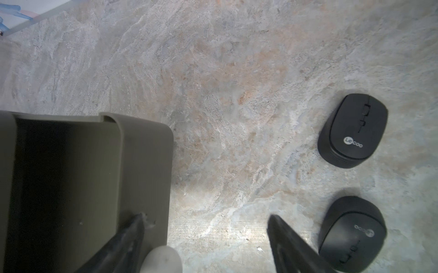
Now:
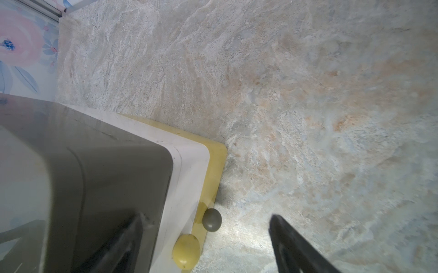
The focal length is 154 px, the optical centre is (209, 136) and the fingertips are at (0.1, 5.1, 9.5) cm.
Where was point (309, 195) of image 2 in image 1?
[231, 156]
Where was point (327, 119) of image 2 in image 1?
[233, 96]
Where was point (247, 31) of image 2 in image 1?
[172, 40]
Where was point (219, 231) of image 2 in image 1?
[172, 205]
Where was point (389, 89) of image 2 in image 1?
[264, 70]
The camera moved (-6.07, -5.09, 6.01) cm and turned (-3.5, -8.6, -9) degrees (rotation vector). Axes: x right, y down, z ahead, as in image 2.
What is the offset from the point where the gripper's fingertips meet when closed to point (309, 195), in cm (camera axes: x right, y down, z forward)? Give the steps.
Match in image 1: (231, 156)
Lens distortion: small
Without the rotation = (231, 156) rotated by (3.5, 8.6, 9) degrees = (252, 152)
Shift in x = 252 - 309 = -57 px
Pixels from centre = 252 - 209 = 43 px
Depth = (focal length · move right - pixels from centre · move ahead) / shift = (154 · (-6.07) - 43 · 6.01) / (-57) = (-934.78 - 258.43) / (-57) = -1193.21 / (-57) = 20.9 cm
Right of the camera ≈ 13.6 cm
Down from the camera ≈ 7.6 cm
Offset = (right, down, depth) - fingertips = (13.6, 7.6, 20.9) - (0.1, 5.1, 9.5) = (13.5, 2.5, 11.4) cm
Between the fingers? no
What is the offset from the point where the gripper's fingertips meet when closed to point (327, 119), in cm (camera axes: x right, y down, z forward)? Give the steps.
Match in image 1: (233, 96)
Lens distortion: small
Without the rotation = (233, 96) rotated by (3.5, 8.6, 9) degrees = (265, 90)
Shift in x = 265 - 327 = -62 px
Pixels from centre = 265 - 209 = 56 px
Depth = (focal length · move right - pixels from centre · move ahead) / shift = (154 · (-6.07) - 56 · 6.01) / (-62) = (-934.78 - 336.56) / (-62) = -1271.34 / (-62) = 20.5 cm
Right of the camera = (x - centre x) · depth / focal length = (327 - 209) · 20.5 / 154 = 15.7 cm
Down from the camera = (y - centre y) · depth / focal length = (119 - 136) · 20.5 / 154 = -2.3 cm
Offset = (right, down, depth) - fingertips = (15.7, -2.3, 20.5) - (0.1, 5.1, 9.5) = (15.6, -7.4, 11.0) cm
Between the fingers? no
